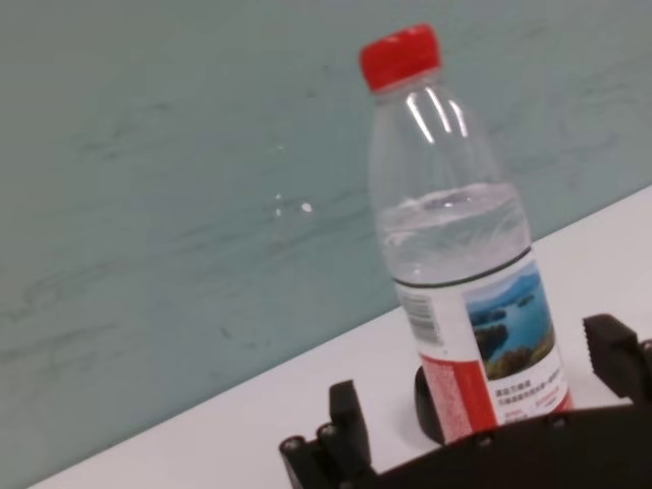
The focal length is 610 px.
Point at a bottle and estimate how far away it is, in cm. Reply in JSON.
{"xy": [451, 223], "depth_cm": 24.8}
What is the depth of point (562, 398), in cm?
27.4
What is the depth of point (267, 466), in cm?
40.3
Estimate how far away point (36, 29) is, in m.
0.445
